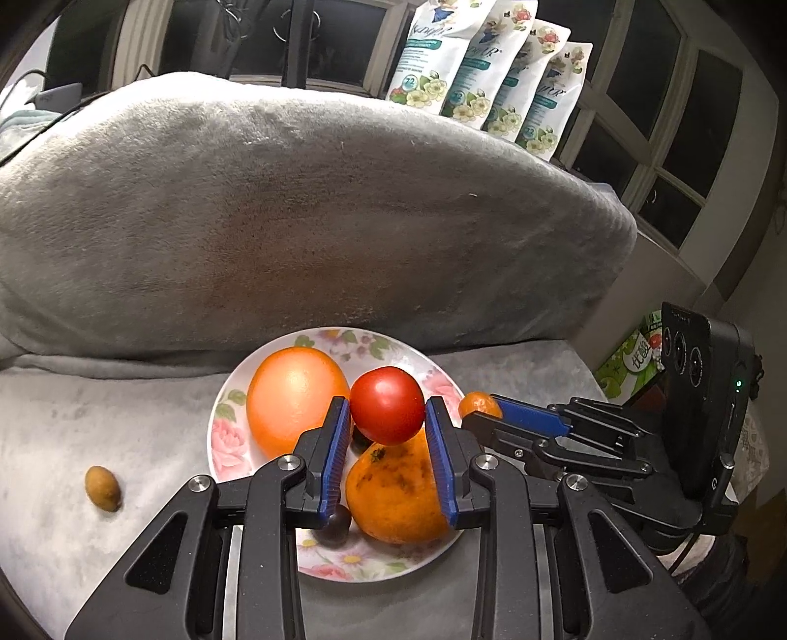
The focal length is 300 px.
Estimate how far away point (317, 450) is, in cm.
8.5
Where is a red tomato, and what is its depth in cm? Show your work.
Pixel: (386, 399)
Edge pixels: (376, 369), (398, 443)
Size in the image = √((398 - 376)² + (443 - 369)²) = 77 px
Real size ≈ 3.1 cm
Distance from the camera = focal length × real size / size in the image = 300 × 3.1 / 77 = 12.1 cm
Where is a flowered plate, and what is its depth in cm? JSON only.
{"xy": [364, 559], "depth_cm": 13.0}
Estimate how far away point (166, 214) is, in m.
0.116
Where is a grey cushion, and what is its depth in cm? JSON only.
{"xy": [195, 212], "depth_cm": 12.2}
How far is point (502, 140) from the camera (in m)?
0.183
